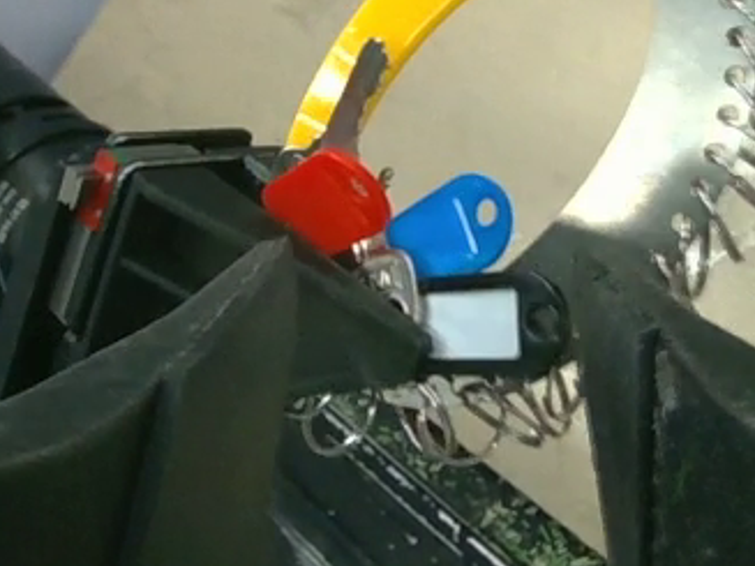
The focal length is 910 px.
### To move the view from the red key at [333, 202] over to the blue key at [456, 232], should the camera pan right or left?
right

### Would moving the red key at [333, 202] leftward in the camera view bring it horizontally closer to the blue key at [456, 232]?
no

